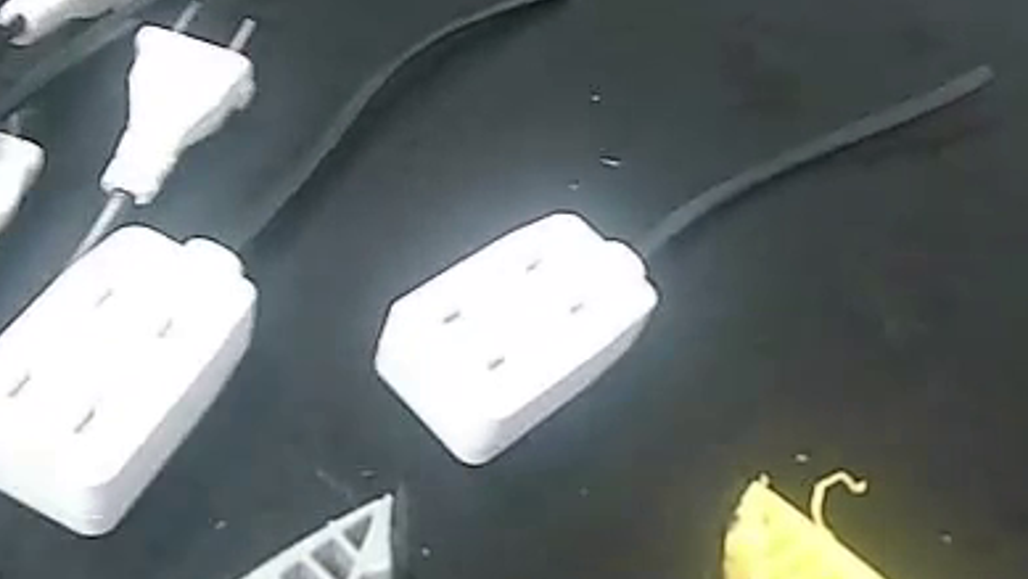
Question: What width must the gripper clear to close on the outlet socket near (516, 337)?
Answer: roughly 3.2 centimetres

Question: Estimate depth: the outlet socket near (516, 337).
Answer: Somewhere near 21.6 centimetres.

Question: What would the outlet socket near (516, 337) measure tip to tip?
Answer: Around 5.5 centimetres, longest side.

